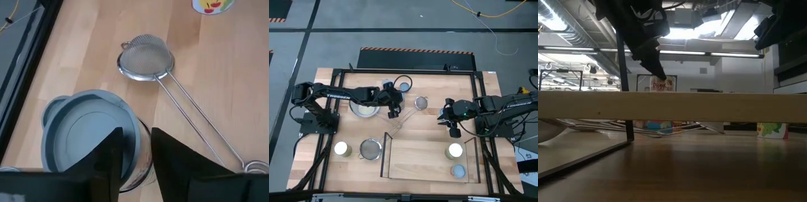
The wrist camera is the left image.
gripper aim correction toward the can seen at (x=92, y=137) ... Left by 2.7 cm and down by 0.5 cm
depth at the can seen at (x=92, y=137) ... 11.5 cm
